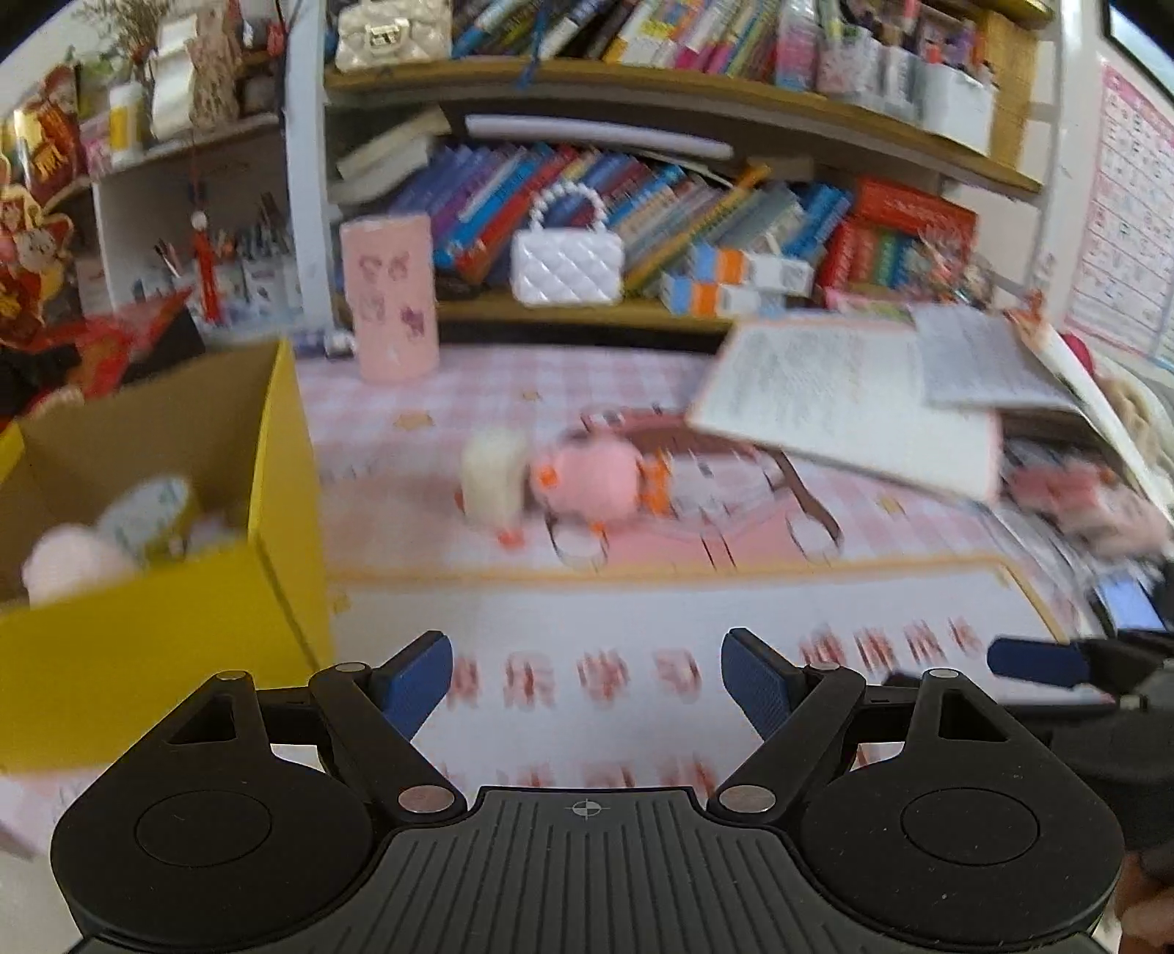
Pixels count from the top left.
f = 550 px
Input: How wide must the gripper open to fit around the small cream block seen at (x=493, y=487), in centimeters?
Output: It's about 4.3 centimeters across.
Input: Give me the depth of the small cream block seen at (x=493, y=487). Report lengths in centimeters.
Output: About 33.2 centimeters.
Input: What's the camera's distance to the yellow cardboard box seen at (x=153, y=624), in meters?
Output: 0.151 meters, roughly.
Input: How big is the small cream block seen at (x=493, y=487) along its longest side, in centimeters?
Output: 6.6 centimeters end to end.
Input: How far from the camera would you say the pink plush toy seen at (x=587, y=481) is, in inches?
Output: About 13.3 inches.
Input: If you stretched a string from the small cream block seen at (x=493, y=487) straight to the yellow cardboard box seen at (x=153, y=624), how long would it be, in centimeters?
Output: Just about 21.4 centimeters.
